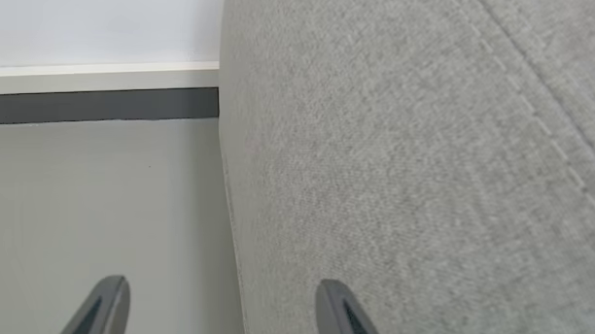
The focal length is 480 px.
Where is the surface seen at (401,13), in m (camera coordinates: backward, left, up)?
(-0.146, -0.028, 0.042)

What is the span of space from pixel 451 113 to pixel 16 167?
49.0cm

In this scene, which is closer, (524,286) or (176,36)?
(524,286)

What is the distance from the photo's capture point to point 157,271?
420 millimetres

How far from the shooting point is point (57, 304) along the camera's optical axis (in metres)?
0.38

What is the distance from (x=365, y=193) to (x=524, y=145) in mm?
39

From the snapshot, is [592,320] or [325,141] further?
[325,141]

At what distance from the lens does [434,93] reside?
0.409 ft

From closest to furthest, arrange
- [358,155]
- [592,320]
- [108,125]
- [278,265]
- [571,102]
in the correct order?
[592,320]
[571,102]
[358,155]
[278,265]
[108,125]

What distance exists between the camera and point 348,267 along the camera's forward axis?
0.13m

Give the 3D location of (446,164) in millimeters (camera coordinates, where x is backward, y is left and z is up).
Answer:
(-113, -33, 0)

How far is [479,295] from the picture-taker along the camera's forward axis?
94mm

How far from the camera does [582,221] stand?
8.9 centimetres

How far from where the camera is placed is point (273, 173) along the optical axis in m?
0.19

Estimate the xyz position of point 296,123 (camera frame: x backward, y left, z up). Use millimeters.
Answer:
(-171, 1, 15)

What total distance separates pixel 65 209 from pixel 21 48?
6.82 inches

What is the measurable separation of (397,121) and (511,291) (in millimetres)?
54

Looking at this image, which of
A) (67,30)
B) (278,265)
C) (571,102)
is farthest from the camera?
(67,30)

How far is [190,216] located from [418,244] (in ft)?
1.28

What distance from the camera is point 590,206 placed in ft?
0.30

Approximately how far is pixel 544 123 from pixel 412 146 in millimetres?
28

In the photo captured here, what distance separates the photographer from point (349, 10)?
0.538ft

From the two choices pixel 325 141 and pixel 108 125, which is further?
pixel 108 125
